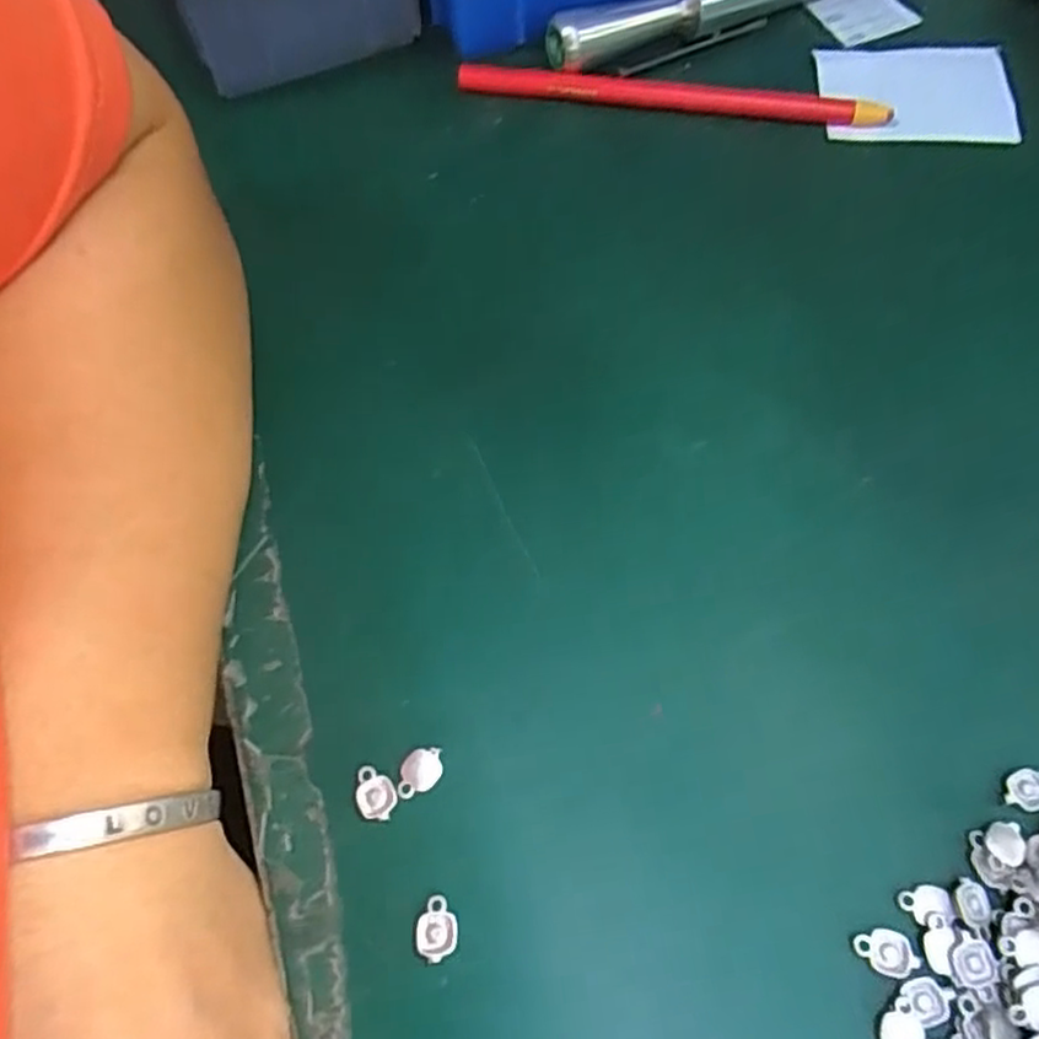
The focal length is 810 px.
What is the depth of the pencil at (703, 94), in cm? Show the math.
Edge pixels: (457, 78), (894, 116)
Physical span parallel to the image plane: about 17.6 cm
Apparent span = sqrt((894 - 457)^2 + (116 - 78)^2) = 439 px
Distance from the camera = focal length * physical span / apparent span = 810 * 17.6 / 439 = 32.5 cm
